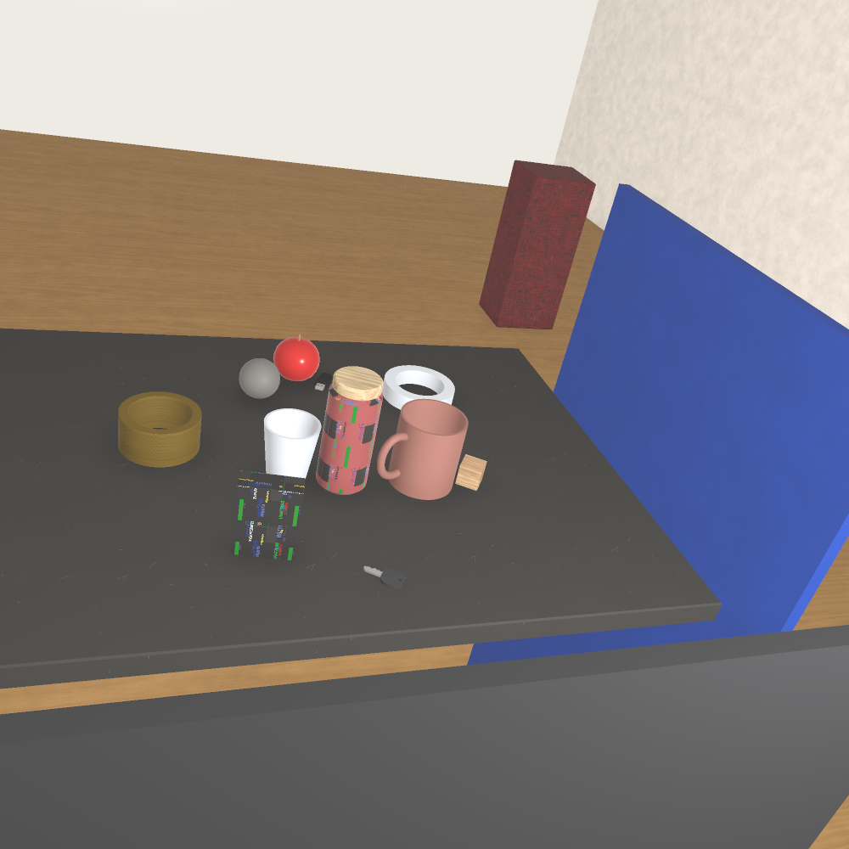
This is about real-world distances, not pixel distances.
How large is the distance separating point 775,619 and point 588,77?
520.1 cm

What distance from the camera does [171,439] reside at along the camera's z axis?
0.981 meters

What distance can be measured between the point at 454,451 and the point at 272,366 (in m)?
0.303

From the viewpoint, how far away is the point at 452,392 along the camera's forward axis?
124.8 cm

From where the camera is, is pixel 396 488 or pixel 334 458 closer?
pixel 334 458

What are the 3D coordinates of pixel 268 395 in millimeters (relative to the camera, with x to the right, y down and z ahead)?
(-218, -41, 1158)

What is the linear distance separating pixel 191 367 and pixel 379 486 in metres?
0.362

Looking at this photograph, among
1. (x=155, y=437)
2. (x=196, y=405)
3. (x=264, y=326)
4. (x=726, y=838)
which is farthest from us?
(x=264, y=326)

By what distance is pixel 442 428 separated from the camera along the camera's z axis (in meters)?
1.081

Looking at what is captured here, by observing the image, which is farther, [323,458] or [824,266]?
[824,266]

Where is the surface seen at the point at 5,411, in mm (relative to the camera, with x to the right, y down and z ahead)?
(-522, -16, 1032)

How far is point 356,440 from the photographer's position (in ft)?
3.191

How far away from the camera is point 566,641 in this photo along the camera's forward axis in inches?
60.31

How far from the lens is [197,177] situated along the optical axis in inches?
184.71

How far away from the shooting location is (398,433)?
1004mm

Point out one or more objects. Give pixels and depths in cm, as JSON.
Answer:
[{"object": "jar", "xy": [349, 430], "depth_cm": 96.4}, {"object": "plug", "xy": [323, 381], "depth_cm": 123.3}]

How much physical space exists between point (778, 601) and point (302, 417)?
638mm

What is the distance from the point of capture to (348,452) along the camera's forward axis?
98.1 centimetres
